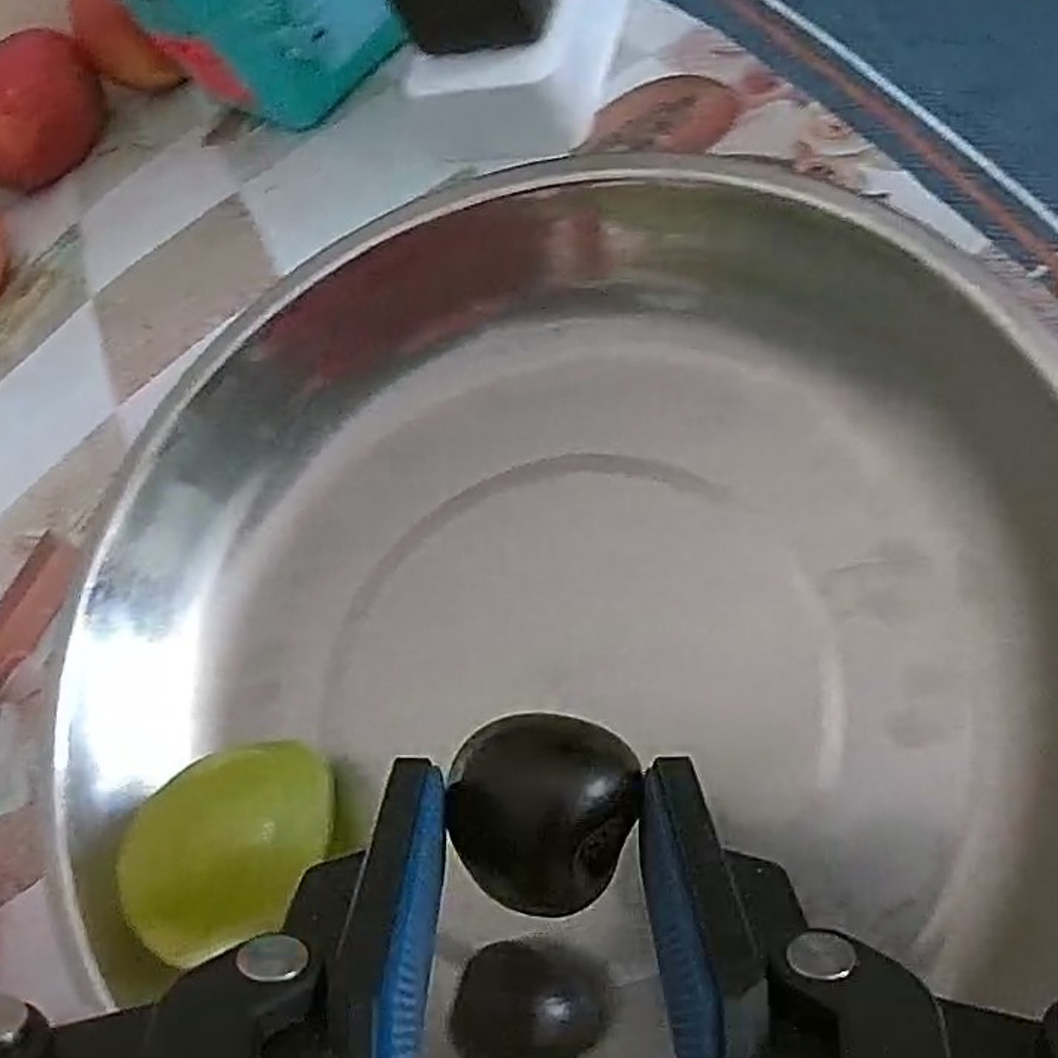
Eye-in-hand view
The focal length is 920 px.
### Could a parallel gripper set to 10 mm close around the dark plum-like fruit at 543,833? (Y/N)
N.

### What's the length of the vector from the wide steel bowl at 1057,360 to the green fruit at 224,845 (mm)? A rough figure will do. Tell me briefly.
Approximately 180 mm.

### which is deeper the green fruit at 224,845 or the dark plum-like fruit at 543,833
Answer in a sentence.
It's the green fruit.

